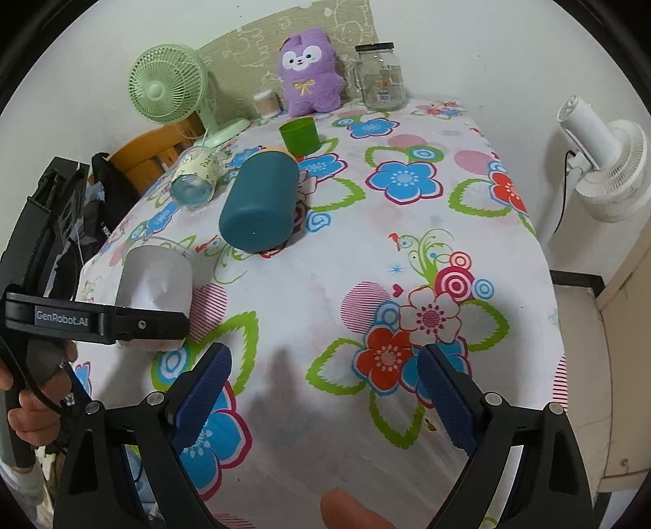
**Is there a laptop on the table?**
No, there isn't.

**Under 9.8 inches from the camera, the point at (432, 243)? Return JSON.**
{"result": true}

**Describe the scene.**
A table with a colorful floral cloth holds several cups, a glass mug, a purple plush toy and a green fan. A white fan is off to the right, and black gripper jaws with blue pads reach in from the bottom. A person's fingers are visible at the left and bottom edges.

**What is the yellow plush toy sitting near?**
The plush toy is actually purple, and it sits near a glass mug with a black lid.

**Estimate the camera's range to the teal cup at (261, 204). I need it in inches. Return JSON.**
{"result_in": 7.1}

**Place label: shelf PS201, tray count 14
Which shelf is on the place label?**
The place label says shelf PS201.

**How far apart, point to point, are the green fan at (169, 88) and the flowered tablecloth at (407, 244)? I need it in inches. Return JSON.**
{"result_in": 22.4}

